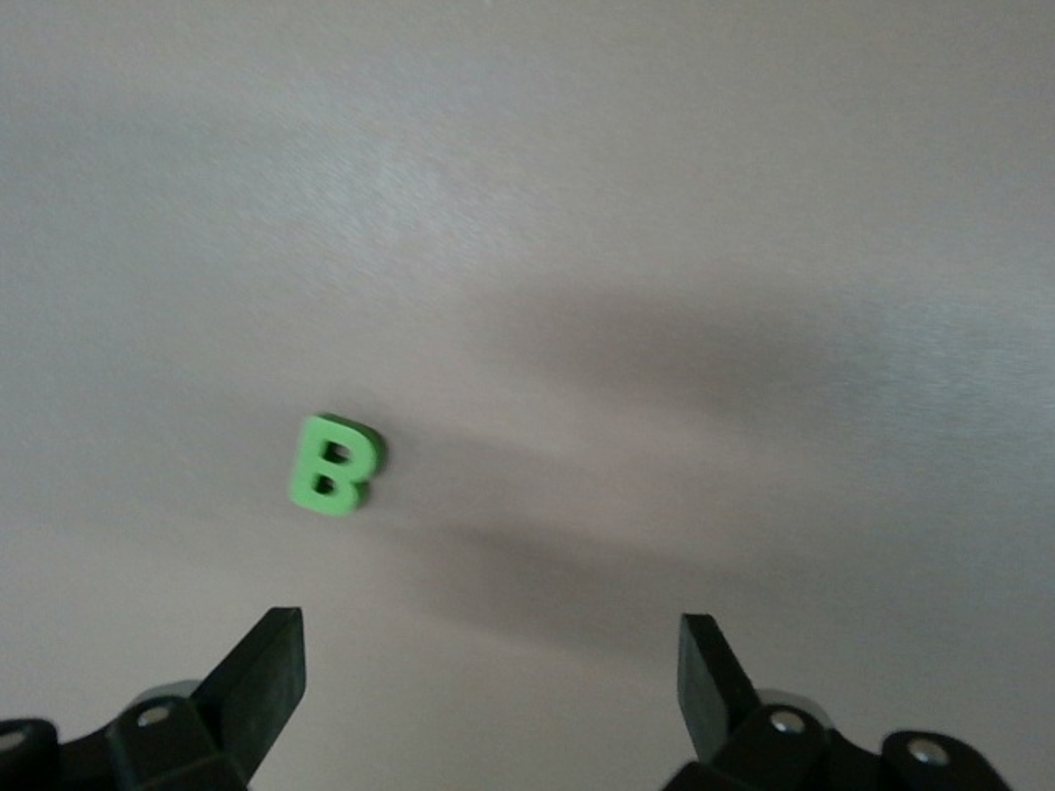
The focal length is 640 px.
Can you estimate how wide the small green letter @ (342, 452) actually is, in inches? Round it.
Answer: 1 inch
